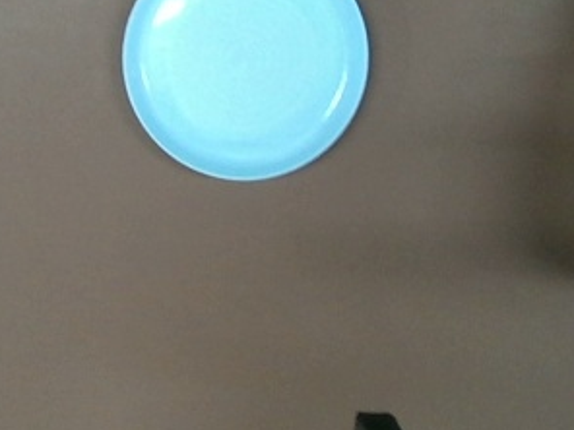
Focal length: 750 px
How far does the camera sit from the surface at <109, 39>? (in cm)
~57.8 cm.
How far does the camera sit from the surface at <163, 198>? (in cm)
~60.8 cm.
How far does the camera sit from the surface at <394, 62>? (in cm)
~59.3 cm.
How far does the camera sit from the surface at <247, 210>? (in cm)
~61.3 cm.
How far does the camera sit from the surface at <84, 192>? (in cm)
~60.4 cm.
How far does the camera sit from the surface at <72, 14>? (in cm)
~57.2 cm.
